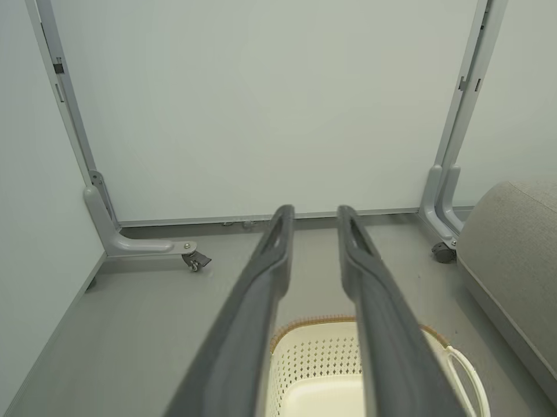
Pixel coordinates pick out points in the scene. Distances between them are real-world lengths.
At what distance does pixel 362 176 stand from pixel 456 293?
406 millimetres

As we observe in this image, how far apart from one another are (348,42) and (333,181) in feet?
1.209

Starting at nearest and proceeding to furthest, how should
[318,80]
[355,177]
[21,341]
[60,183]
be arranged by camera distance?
[21,341] < [60,183] < [318,80] < [355,177]

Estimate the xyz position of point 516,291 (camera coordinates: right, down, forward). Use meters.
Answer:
(0.443, 0.157, 0.483)

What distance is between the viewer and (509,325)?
505mm

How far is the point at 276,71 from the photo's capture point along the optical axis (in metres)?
0.669

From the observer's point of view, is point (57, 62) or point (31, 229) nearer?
point (31, 229)

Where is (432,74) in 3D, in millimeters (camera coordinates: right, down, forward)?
(406, -356, 699)

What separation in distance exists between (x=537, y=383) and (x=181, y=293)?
785mm

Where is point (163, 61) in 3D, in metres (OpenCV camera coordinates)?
(-0.253, -0.326, 0.638)

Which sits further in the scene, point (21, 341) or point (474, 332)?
point (474, 332)

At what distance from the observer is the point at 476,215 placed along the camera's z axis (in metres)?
0.603

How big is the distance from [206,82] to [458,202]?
0.870 metres

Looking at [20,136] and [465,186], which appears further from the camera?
[465,186]

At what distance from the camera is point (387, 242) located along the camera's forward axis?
0.875 meters

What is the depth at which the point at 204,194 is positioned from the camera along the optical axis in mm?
820

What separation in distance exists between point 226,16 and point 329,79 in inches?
10.58

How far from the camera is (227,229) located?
0.949m

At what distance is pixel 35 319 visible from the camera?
49.4cm

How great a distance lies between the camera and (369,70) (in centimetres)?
68.3

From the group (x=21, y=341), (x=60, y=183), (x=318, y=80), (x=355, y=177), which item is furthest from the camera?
(x=355, y=177)

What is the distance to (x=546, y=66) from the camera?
70.1 centimetres

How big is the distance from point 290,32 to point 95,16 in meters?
0.402
